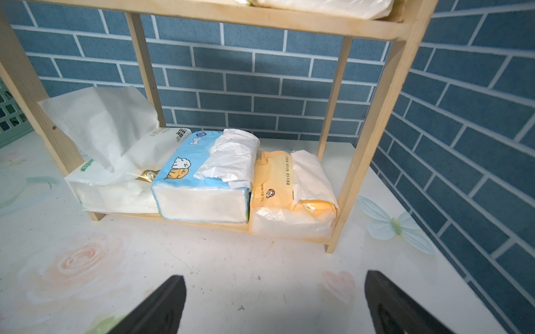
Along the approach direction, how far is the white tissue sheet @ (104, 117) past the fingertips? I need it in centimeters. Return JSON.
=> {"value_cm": 15.5}
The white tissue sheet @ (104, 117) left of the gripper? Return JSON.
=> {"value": true}
